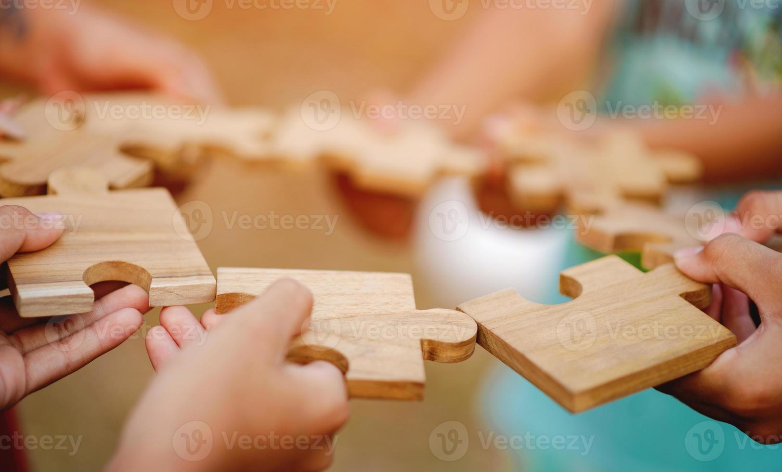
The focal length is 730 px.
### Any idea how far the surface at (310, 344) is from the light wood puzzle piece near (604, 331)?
136 millimeters

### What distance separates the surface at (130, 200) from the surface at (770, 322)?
339 millimeters

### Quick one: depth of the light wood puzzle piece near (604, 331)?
341 millimeters

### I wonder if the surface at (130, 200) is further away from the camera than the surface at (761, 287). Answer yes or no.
Yes

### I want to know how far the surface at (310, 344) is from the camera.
326 millimeters

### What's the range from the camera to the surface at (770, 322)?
338 millimeters

